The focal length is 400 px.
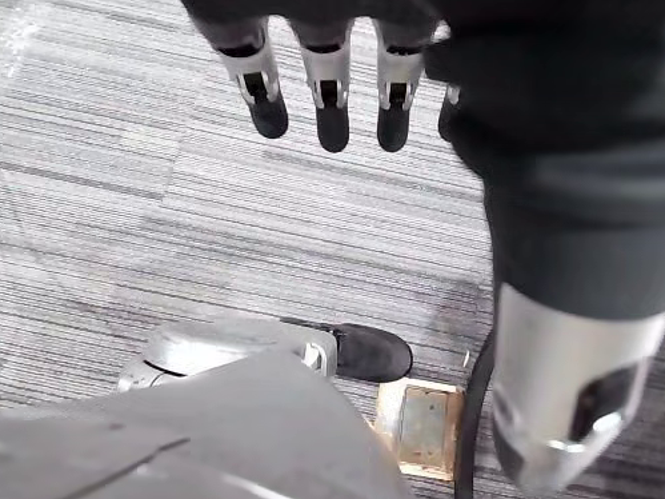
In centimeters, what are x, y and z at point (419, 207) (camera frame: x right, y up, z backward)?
(12.5, 6.1, -56.8)

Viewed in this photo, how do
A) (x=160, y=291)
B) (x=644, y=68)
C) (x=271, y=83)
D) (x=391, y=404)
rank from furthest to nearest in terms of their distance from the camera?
(x=160, y=291) → (x=391, y=404) → (x=271, y=83) → (x=644, y=68)

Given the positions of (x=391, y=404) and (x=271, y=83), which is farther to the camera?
(x=391, y=404)

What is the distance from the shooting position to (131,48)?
659mm

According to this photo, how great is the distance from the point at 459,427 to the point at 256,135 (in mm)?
489

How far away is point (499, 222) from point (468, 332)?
0.491m

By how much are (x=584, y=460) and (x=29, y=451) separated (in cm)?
11.4

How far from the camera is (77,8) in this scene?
2.244 ft

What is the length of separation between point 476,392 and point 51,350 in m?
0.543

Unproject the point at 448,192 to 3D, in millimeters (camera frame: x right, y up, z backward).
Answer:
(169, 83, -571)

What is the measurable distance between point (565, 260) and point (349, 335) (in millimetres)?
471

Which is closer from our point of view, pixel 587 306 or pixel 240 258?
pixel 587 306

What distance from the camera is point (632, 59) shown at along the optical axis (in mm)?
43

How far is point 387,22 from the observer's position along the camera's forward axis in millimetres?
94

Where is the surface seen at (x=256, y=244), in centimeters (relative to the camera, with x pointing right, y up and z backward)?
(-10.3, 0.7, -57.0)

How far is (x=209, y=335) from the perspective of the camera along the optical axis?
26.2 cm

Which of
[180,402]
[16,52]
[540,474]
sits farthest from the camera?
[16,52]

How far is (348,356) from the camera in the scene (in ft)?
1.677

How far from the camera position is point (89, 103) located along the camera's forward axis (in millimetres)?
639

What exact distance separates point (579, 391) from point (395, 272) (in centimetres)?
47.6

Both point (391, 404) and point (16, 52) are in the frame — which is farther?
point (16, 52)

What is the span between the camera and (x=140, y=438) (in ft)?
0.323

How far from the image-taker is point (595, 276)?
0.195 feet
